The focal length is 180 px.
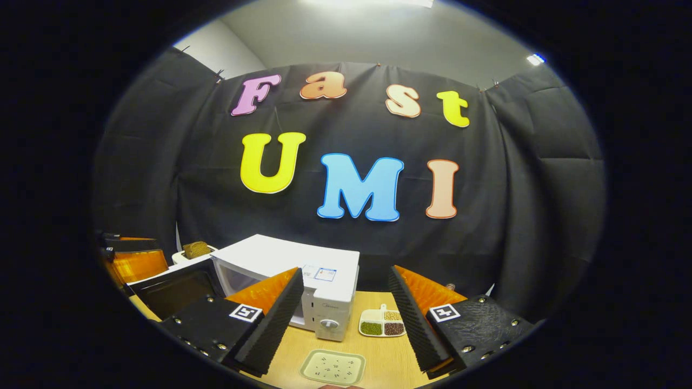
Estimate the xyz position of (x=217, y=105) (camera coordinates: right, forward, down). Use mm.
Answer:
(-787, 677, -646)

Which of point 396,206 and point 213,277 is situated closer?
point 213,277

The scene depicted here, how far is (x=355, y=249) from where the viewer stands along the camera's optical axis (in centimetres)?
75.6

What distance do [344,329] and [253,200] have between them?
75.7 centimetres

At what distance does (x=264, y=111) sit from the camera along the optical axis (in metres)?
0.746

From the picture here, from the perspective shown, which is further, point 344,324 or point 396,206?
point 396,206

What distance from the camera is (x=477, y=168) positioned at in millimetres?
670

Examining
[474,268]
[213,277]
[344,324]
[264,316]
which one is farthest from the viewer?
[474,268]

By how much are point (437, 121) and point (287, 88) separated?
2.725 feet

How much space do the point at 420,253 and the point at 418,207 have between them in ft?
0.816

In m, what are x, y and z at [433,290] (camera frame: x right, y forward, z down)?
(0.059, 0.091, 0.071)

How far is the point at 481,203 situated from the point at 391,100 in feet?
2.393

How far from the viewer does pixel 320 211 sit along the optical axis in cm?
75.9

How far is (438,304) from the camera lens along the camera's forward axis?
0.072m

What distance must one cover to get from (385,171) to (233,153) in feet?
2.564

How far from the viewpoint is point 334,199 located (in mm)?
750

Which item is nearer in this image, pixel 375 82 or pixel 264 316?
pixel 264 316

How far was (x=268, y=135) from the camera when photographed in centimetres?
75.7

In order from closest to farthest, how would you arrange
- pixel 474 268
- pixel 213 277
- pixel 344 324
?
pixel 344 324 → pixel 213 277 → pixel 474 268

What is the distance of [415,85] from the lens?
69.3 centimetres

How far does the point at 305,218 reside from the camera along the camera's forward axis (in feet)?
2.535

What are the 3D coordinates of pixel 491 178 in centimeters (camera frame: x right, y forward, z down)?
(70.8, 61.7, -11.6)

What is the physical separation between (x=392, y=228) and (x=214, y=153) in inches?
39.95
